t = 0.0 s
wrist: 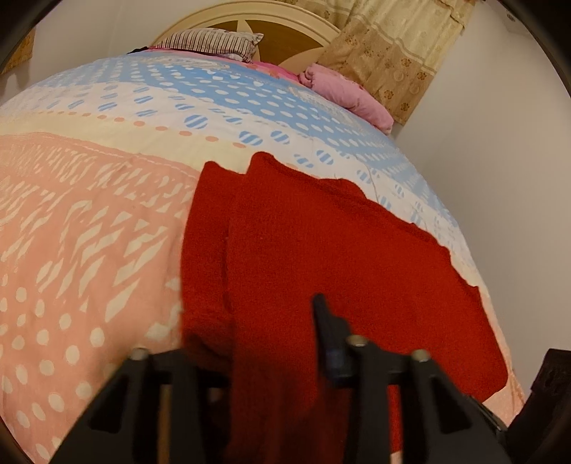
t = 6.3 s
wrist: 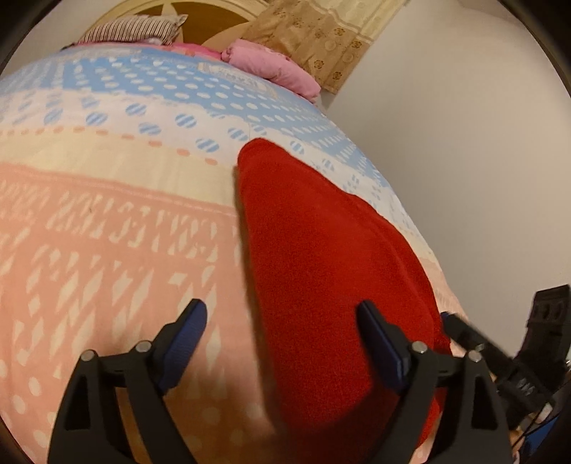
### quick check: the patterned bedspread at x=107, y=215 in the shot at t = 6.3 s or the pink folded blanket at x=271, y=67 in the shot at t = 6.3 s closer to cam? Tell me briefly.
It looks like the patterned bedspread is nearer.

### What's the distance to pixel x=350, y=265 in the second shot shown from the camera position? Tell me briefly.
It's 129 mm away.

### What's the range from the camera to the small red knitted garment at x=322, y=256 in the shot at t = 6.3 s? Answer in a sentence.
The small red knitted garment at x=322, y=256 in the shot at t = 6.3 s sits about 125 mm away.

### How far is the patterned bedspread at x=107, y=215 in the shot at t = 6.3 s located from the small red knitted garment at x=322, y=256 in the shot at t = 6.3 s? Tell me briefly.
About 143 mm apart.

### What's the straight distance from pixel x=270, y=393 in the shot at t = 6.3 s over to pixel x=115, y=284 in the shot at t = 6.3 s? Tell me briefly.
I get 104 mm.

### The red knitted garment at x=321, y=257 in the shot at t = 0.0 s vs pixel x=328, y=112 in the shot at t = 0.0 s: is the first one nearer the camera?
Yep.

